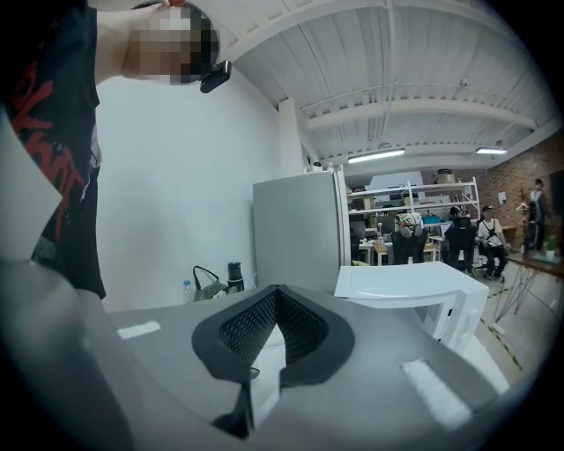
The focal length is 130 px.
what is distance of the surface at 339,255 to the camera
(Unit: cm)

approx. 65.3cm

Give me the depth of the surface at 373,276. (Unit: cm)

approx. 39.2cm

How far does the surface at 384,140 lie from the point of view of this shot? (Unit: cm)

approx. 226.9cm

What's the range from the camera to the surface at 307,179? (Unit: cm)

approx. 72.4cm

Please tell me the depth of the surface at 350,167 as seen from the camera. (Unit: cm)

approx. 330.1cm

How far is the surface at 322,139 from where the picture was taken? (Unit: cm)

approx. 247.2cm

What's the as-the-crow-flies distance from the surface at 339,255 to the surface at 307,179? (Unit: cm)

approx. 45.5cm

Find the distance between the surface at 249,262 and the camera. (Unit: cm)

approx. 91.6cm

